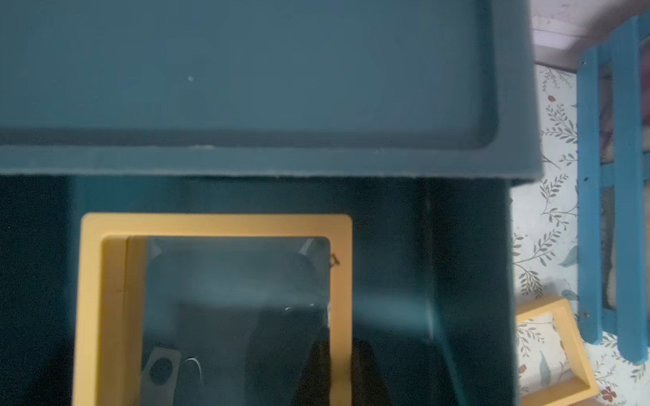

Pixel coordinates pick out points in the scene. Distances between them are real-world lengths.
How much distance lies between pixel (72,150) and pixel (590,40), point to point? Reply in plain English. My estimate is 471 mm.
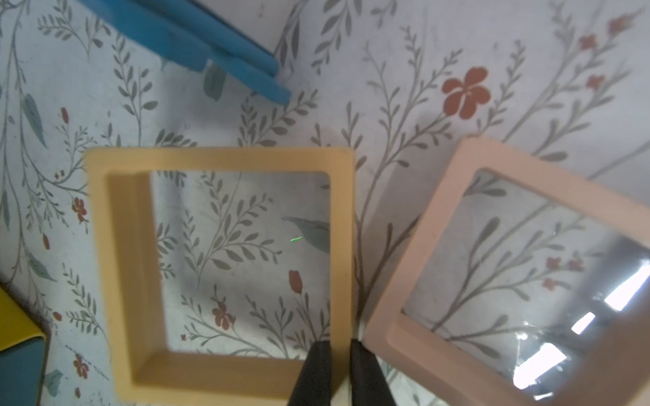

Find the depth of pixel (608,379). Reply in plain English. Roughly 68 mm from the viewpoint.
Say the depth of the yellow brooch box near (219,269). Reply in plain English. Maybe 133 mm.
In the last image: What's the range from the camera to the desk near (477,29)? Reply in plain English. 79 mm or so.
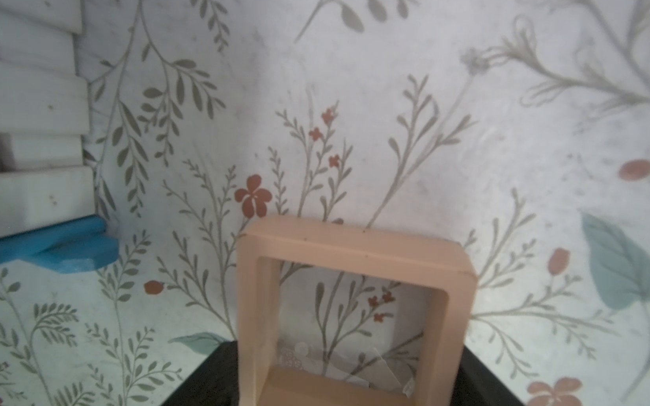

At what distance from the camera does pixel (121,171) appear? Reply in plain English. Close to 110 mm.
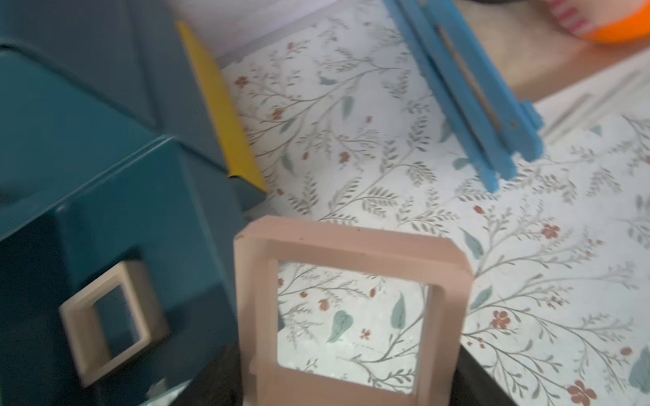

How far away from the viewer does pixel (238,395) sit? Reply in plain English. About 91 mm from the camera.
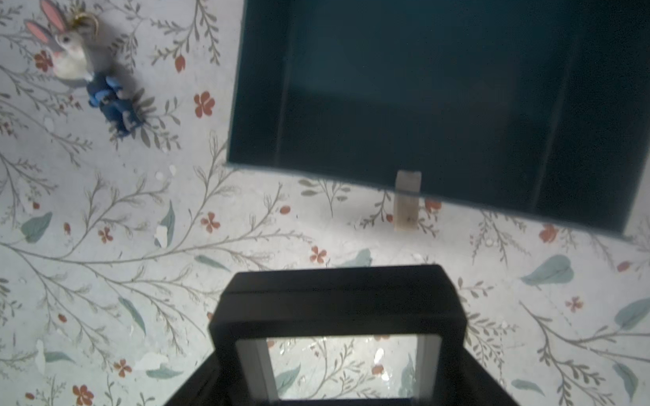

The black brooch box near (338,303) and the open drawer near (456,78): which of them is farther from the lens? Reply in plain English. The open drawer, it's more distant.
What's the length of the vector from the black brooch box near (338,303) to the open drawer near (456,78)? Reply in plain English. I'd say 166 mm.
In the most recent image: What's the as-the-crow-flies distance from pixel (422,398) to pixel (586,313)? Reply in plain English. That's roughly 181 mm.
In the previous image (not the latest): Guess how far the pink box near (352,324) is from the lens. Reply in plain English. It's roughly 269 mm from the lens.
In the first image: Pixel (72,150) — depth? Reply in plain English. About 65 mm.
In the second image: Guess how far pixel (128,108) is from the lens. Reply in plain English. It's 142 mm away.
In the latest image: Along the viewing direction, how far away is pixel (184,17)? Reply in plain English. 196 mm or so.
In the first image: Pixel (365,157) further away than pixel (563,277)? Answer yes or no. no
